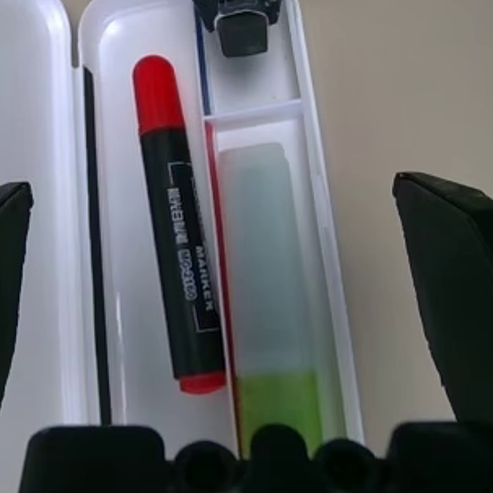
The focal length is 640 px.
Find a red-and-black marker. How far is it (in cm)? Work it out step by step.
Position in the image: (192, 316)
Endpoints: (155, 58), (204, 393)
Apparent span = sqrt((204 - 155)^2 + (393 - 58)^2) = 339 px
Real span ≈ 12.4 cm
Distance from the camera = focal length * real span / apparent span = 640 * 12.4 / 339 = 23.4 cm
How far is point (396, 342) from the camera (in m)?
0.208
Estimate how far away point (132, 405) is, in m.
0.223
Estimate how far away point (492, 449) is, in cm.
6.0
